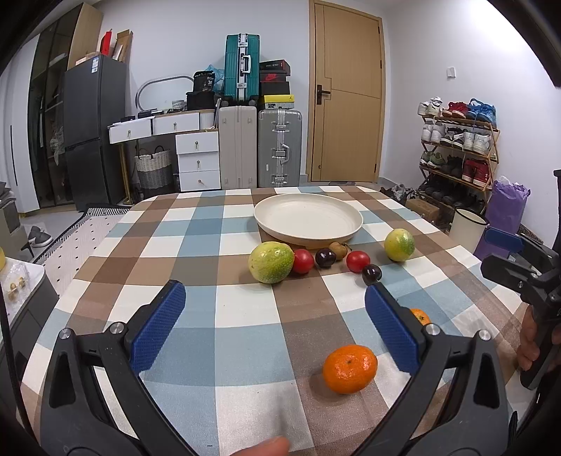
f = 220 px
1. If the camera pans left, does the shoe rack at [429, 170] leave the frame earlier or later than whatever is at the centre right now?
earlier
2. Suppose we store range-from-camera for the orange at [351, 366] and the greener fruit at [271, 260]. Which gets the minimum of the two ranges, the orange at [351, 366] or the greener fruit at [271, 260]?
the orange
